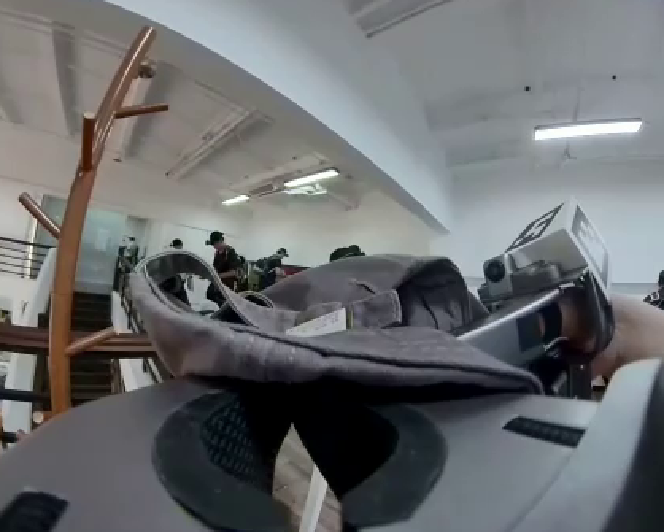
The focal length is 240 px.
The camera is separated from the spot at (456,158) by 3.0 meters.
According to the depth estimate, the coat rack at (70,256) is 0.2 meters from the camera.
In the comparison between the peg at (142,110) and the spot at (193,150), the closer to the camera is the peg at (142,110).
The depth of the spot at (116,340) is 0.5 meters.
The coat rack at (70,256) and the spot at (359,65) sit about 1.9 meters from each other.
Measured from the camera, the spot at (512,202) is 2.9 meters away.
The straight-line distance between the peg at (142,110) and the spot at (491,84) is 2.9 meters.
